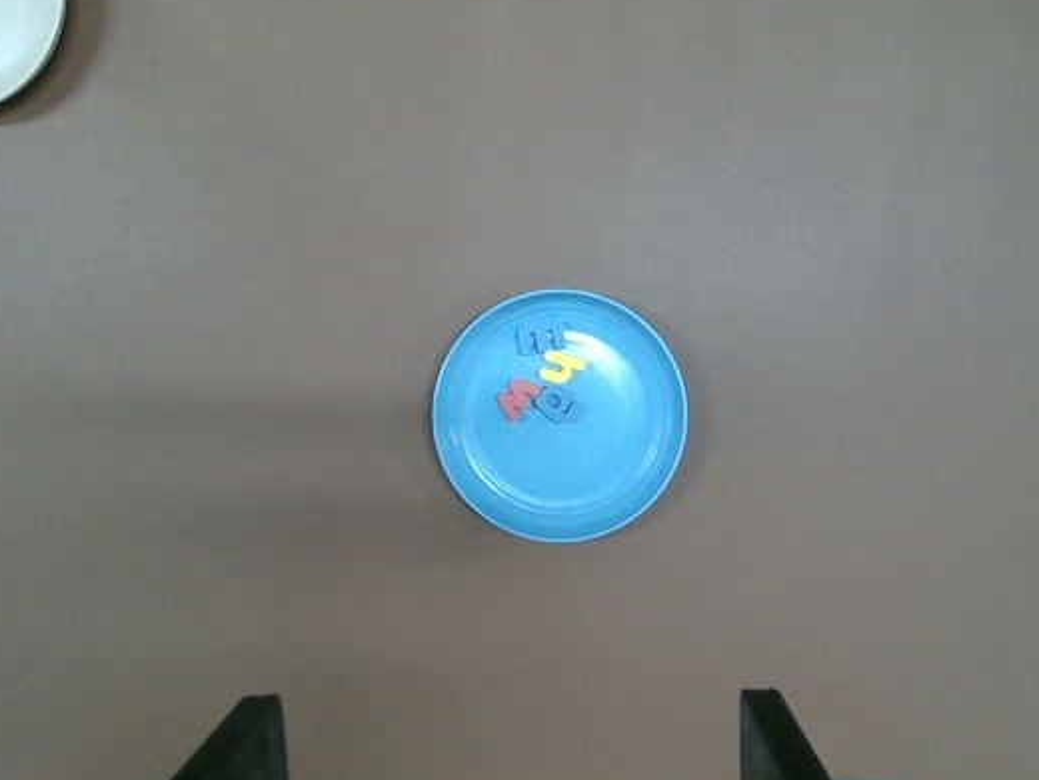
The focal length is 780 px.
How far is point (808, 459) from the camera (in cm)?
62.0
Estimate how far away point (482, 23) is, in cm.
58.3
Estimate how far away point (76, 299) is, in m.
0.62
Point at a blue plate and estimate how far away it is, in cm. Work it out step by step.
Position in the image: (558, 399)
Opposite edges: (434, 416), (686, 416)
Size in pixels = 686 − 434 = 252 px
Physical size ≈ 19.5 cm
Depth = focal length × physical size ÷ size in pixels = 780 × 19.5 ÷ 252 = 60.4 cm
